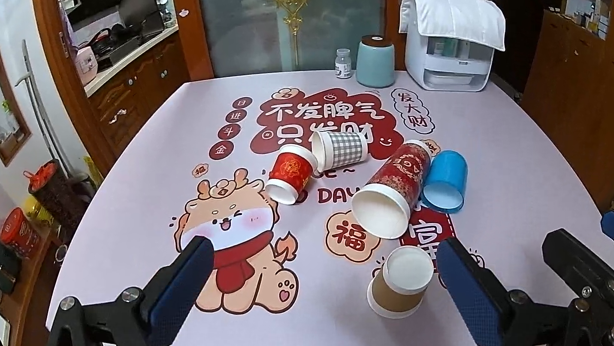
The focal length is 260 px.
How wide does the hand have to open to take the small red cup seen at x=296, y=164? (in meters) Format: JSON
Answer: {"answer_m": 0.059}
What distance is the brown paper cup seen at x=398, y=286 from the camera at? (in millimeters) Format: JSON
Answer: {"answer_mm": 239}
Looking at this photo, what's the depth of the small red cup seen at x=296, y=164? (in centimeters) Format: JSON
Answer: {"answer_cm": 41.1}
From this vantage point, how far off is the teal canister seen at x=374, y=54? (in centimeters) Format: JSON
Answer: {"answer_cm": 66.2}
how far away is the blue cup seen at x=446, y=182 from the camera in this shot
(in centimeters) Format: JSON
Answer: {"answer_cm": 36.9}
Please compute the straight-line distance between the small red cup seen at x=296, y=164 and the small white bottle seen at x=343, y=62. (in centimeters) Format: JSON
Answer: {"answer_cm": 46.6}
